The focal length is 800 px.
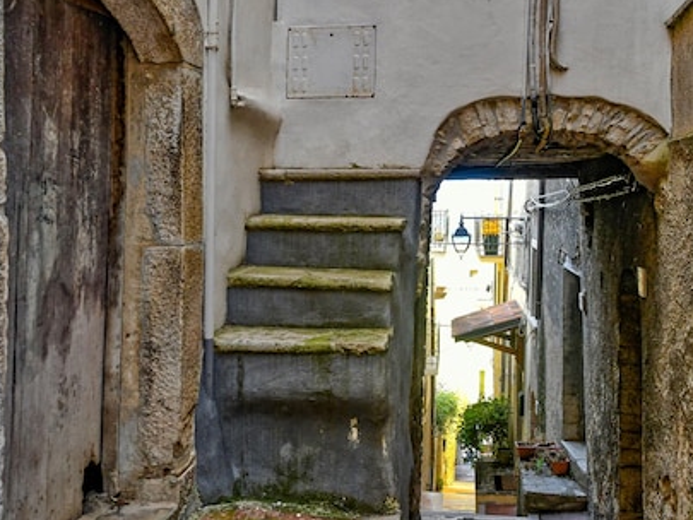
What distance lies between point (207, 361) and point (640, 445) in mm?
3444

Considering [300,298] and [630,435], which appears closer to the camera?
[300,298]

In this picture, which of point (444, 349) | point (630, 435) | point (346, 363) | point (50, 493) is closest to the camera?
point (50, 493)

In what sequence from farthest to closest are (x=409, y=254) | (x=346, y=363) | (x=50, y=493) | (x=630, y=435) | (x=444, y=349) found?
(x=444, y=349), (x=630, y=435), (x=409, y=254), (x=346, y=363), (x=50, y=493)

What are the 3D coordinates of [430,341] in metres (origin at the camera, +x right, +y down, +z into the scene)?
(1.53, 1.48, 14.61)

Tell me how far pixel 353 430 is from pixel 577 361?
5.41 m

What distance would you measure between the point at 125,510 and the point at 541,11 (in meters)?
3.24

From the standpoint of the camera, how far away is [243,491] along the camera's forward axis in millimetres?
3771

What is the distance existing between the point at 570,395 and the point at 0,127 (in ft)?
24.5

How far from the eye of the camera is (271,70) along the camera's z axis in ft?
14.7

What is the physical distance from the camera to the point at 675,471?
406 cm

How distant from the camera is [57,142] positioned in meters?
2.92

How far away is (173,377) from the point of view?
3383 millimetres

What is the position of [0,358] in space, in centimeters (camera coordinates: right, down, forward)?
(-96, 27, 222)

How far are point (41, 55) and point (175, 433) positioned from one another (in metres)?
1.59

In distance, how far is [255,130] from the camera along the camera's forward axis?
4.28m

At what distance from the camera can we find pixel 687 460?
12.6ft

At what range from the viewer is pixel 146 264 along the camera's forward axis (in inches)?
132

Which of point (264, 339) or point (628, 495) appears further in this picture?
point (628, 495)

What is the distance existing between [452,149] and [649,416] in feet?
6.32

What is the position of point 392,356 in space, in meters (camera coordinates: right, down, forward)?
(0.22, 0.47, 3.89)

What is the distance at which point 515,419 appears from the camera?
13.8 m

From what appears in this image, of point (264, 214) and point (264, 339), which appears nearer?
point (264, 339)
